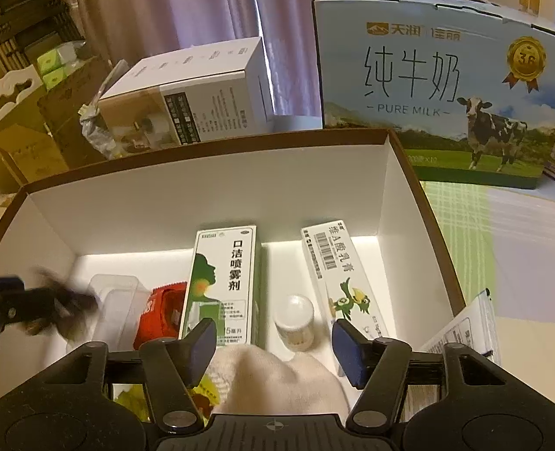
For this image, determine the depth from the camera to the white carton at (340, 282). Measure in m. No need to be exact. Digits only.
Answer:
0.24
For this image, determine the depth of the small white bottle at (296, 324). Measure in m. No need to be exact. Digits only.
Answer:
0.20
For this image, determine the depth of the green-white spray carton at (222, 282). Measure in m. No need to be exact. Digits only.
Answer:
0.25
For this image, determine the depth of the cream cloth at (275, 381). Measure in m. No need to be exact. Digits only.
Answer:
0.17
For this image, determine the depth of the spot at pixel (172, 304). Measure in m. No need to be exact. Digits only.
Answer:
0.26
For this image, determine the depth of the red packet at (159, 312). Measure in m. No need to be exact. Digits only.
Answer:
0.25
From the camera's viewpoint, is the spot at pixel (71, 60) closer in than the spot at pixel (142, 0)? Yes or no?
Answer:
Yes
